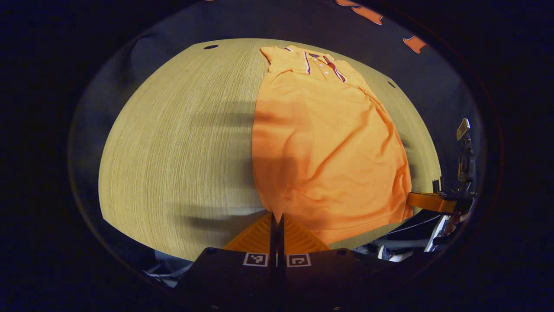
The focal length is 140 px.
> the depth at the orange shirt @ (329, 147)? I need it in cm.
About 19.0 centimeters.
> I want to know how far the spot at (368, 115) is from the spot at (268, 185). I need it in cm.
About 26.0 centimeters.
> what is distance of the pale wood-grain counter @ (173, 143) to the camera
I need it in cm.
About 15.3 centimeters.
> Who's closer to the camera, the spot at (389, 154) or the spot at (268, 185)?
The spot at (268, 185).
